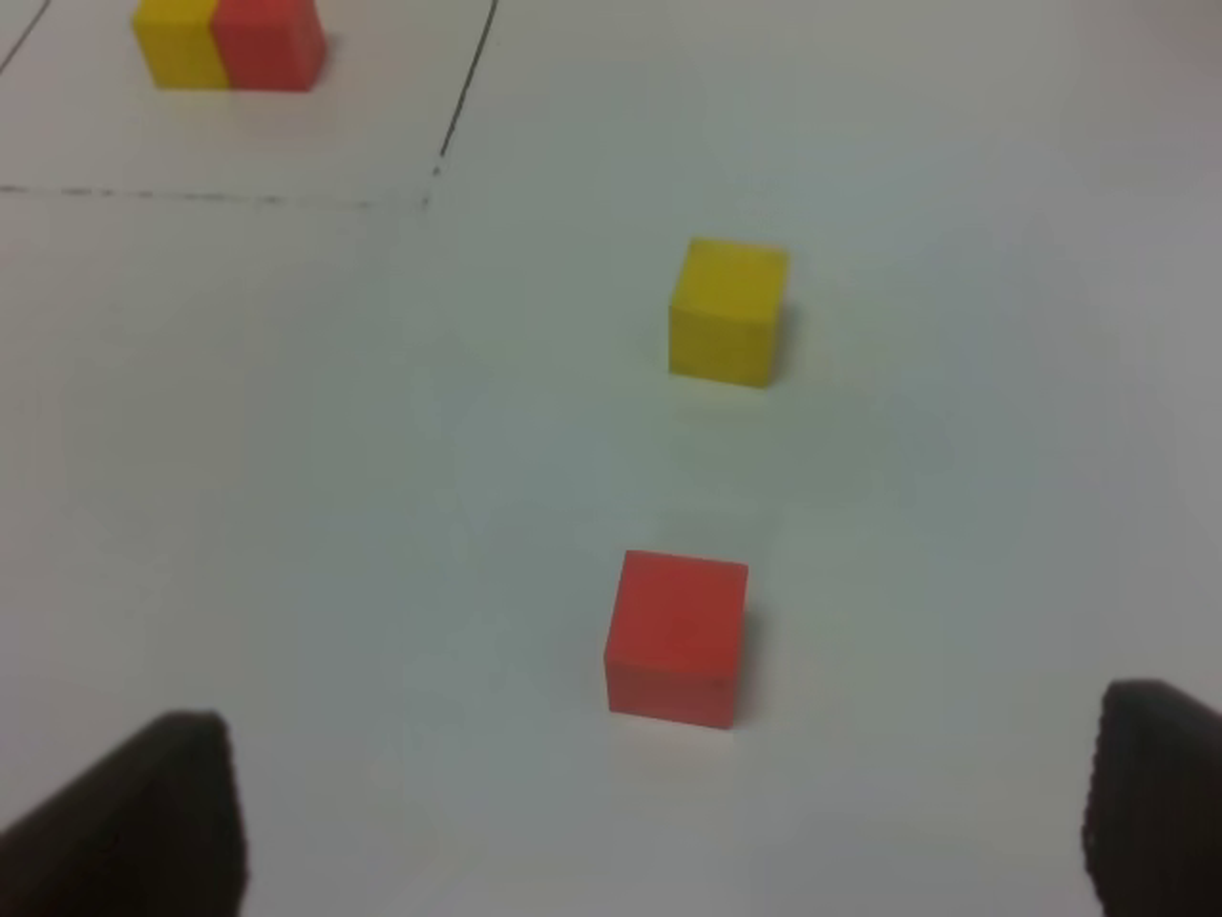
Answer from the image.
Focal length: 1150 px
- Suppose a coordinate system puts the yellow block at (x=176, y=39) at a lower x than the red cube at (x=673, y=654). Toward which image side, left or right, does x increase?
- right
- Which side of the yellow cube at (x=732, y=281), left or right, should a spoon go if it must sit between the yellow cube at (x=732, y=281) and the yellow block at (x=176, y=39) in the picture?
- left
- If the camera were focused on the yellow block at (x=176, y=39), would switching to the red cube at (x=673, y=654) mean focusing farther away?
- no
